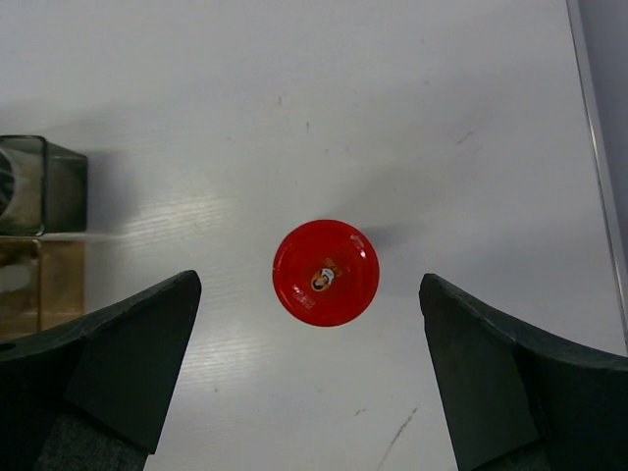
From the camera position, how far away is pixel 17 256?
302mm

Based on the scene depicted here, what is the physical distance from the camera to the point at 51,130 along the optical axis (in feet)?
1.20

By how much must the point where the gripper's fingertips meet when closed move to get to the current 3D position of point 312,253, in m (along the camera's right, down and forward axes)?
(0.000, -0.006, 0.084)

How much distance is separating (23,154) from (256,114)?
0.19 m

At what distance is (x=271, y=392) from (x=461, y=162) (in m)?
0.29

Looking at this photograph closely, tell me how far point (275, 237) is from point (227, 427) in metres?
0.19

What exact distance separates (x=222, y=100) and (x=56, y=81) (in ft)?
0.53

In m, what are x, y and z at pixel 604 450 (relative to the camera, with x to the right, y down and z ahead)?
(0.040, 0.031, 0.055)

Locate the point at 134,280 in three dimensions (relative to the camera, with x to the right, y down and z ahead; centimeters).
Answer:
(-18.0, 4.5, 36.8)

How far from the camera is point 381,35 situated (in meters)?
0.37

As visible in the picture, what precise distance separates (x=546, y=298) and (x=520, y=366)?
0.35 m

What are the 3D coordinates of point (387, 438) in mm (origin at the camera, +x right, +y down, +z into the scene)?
(63, 199, 372)

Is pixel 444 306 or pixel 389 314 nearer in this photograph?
pixel 444 306

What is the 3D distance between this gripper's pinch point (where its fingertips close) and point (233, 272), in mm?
235

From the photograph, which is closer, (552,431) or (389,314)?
(552,431)

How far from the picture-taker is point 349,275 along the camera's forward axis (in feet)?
0.77

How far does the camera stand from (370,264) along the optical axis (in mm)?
236

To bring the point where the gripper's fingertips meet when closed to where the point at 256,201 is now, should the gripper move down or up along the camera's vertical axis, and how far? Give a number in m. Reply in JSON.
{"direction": "up", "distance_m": 0.049}

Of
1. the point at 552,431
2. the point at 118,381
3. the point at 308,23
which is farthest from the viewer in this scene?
the point at 308,23

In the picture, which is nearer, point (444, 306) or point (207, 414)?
point (444, 306)

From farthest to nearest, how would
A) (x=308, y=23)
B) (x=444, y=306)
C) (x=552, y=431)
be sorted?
(x=308, y=23), (x=444, y=306), (x=552, y=431)

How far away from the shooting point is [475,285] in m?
0.37

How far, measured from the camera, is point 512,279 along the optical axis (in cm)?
37.0

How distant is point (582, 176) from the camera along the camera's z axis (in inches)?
14.55

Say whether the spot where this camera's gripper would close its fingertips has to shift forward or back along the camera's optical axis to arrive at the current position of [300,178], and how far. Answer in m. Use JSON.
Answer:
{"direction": "forward", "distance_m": 0.220}

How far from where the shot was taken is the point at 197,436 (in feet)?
1.22

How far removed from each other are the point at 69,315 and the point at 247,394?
0.582 feet
